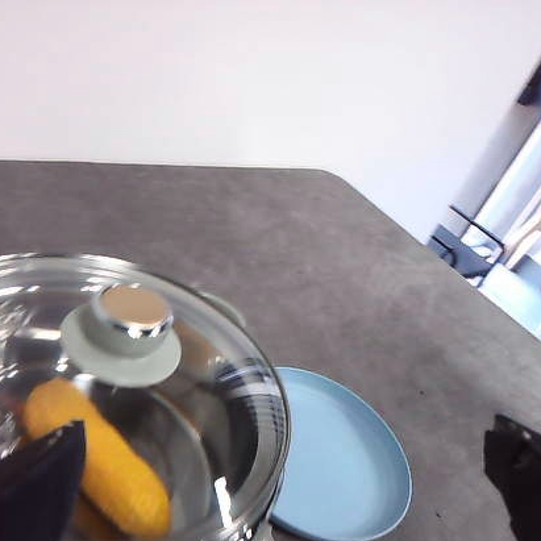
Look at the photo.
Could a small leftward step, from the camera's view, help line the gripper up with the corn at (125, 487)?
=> yes
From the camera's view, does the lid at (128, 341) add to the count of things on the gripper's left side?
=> yes
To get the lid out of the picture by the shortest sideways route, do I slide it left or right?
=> left
